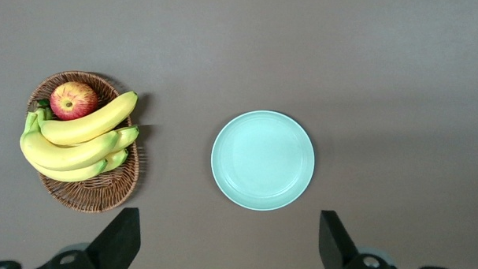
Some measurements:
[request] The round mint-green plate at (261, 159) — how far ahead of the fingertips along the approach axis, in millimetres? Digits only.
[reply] 439
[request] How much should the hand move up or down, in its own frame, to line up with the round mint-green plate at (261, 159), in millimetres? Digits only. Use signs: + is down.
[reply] 71
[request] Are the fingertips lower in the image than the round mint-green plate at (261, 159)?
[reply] yes
